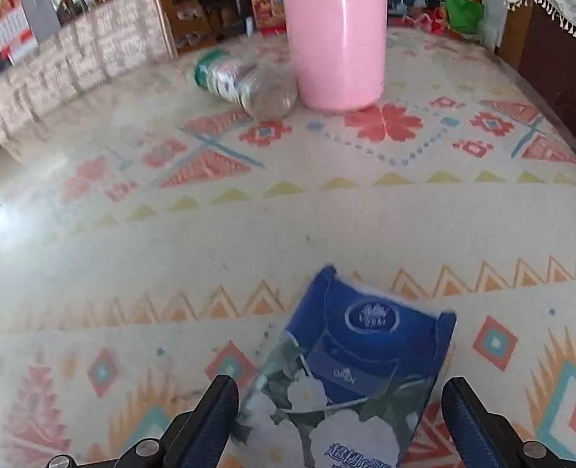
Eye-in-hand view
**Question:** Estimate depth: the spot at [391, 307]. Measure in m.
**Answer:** Close to 0.109 metres.

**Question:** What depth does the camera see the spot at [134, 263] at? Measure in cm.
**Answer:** Roughly 17.8 centimetres from the viewpoint.

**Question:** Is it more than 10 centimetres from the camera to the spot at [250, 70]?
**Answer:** Yes.

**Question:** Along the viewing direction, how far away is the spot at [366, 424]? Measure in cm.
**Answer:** 8.3 centimetres, roughly.

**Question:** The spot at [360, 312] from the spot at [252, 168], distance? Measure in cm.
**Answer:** It comes to 12.8 centimetres.

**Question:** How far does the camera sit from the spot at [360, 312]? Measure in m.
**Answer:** It's roughly 0.110 metres from the lens.

